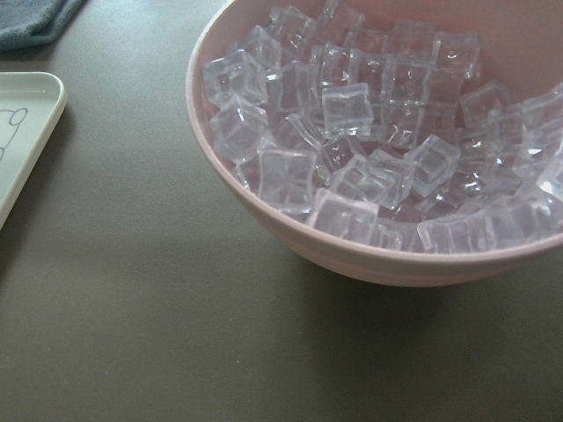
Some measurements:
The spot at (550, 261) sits 0.226 m from the camera.
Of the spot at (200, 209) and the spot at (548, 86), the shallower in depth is the spot at (548, 86).
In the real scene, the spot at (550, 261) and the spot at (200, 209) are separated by 0.207 m, point to point.
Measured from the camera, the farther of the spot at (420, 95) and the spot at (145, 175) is the spot at (145, 175).
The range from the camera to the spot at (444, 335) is 0.210 m.
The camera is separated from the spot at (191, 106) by 0.173 m.
